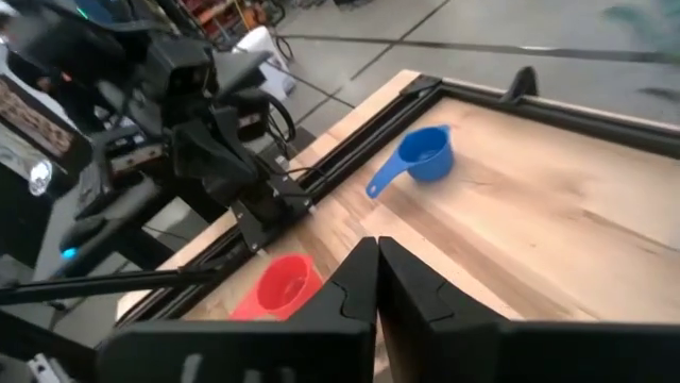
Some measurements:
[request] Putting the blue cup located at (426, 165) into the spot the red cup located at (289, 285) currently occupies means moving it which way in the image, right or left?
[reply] left
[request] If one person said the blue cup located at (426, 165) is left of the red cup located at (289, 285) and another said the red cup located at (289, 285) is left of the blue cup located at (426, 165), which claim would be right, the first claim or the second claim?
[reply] the second claim
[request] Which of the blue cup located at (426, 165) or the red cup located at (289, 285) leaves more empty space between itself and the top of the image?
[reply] the red cup
